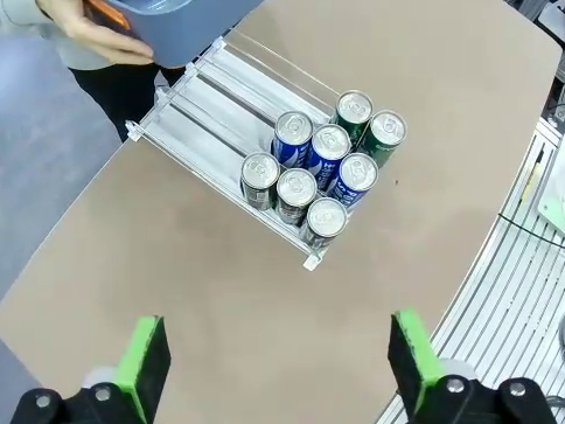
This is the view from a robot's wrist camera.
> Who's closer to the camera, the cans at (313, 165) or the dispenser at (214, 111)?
The cans is nearer the lens.
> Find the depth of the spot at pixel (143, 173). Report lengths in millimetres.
Its depth is about 662 mm.
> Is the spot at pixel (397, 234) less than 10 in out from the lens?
no
